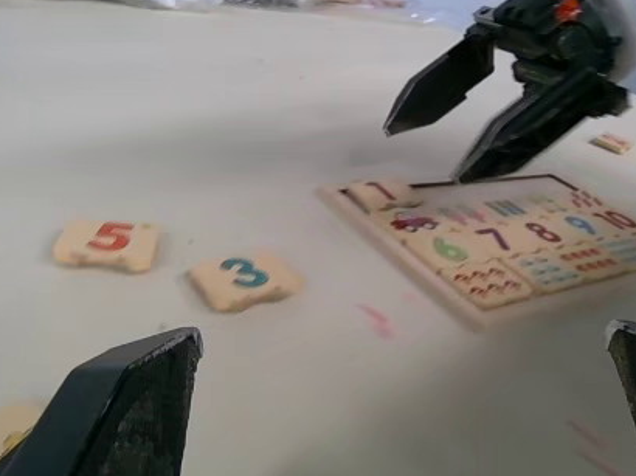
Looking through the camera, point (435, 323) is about 23.8 cm away.
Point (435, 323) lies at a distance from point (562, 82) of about 12.6 cm.
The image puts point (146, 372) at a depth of 7.9 cm.
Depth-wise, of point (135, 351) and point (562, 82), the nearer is point (135, 351).
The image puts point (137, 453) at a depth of 7.4 cm.
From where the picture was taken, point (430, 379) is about 20.8 cm away.
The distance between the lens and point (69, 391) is 7.1 cm.
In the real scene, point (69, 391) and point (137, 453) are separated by 1.1 cm, point to point.
